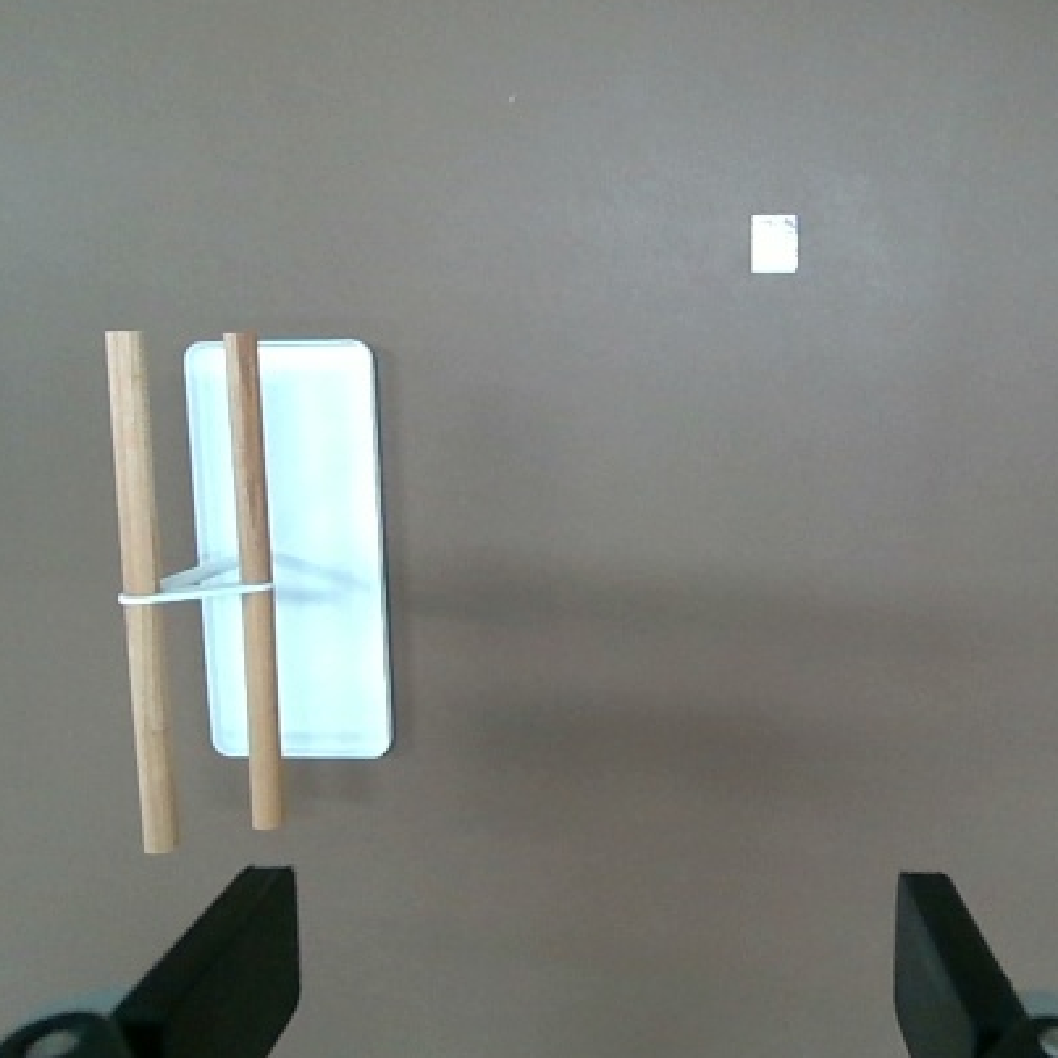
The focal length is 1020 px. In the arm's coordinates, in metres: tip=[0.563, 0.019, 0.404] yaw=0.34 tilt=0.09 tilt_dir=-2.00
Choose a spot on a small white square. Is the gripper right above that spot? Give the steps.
Small white square: at (770, 232)
Going straight down, the gripper lands at: (690, 510)
Gap right in the image ≈ 0.044 m
Gap up in the image ≈ 0.150 m
Image right, in the arm's axes = (cos(yaw), sin(yaw)) = (cos(0.34), sin(0.34)) = (0.943, 0.333)
Image up, in the arm's axes = (-sin(yaw), cos(yaw)) = (-0.333, 0.943)
Move = gap right * image right + gap up * image up = 0.044 * (0.943, 0.333) + 0.150 * (-0.333, 0.943) = (-0.008, 0.156) m
New position = tip + move = (0.563, 0.019) + (-0.008, 0.156) = (0.555, 0.175) m
Length of the move = sqrt((-0.008)^2 + 0.156^2) = 0.156 m
Lined up (within 0.02 m)? 0.156 >= 0.02, so no
